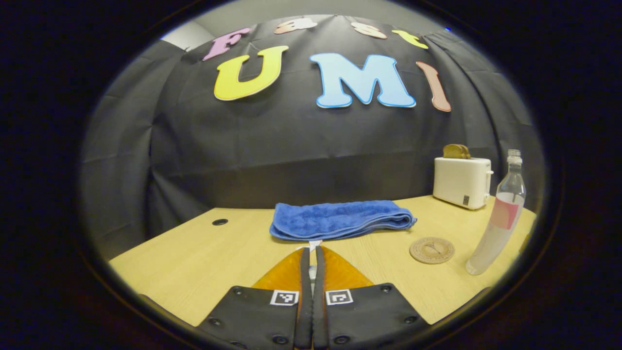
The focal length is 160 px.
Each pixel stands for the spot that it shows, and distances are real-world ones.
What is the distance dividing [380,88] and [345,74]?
145mm

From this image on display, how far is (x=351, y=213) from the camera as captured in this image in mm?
395

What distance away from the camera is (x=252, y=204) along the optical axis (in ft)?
1.899

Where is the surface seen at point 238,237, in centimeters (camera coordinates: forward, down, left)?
(35.2, 17.5, 19.2)

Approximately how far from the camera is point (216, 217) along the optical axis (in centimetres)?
49.6

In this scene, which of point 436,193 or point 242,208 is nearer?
point 436,193

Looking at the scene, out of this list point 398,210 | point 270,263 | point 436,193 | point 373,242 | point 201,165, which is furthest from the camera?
point 201,165

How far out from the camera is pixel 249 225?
0.433 m

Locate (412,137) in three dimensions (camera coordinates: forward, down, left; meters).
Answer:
(0.469, -0.175, -0.374)

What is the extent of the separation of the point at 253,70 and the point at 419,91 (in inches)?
26.90

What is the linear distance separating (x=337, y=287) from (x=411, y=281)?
178mm

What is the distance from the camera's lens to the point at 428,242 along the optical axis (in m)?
0.220

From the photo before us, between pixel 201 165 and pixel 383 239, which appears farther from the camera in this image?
pixel 201 165

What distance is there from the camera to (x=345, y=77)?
0.457 metres

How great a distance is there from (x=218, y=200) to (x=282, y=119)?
0.464 meters

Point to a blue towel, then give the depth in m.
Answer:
(340,219), 0.366 m

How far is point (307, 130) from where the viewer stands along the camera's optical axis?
1.630 ft

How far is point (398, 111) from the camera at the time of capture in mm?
456

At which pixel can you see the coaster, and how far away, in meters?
[431, 249], 0.194 meters
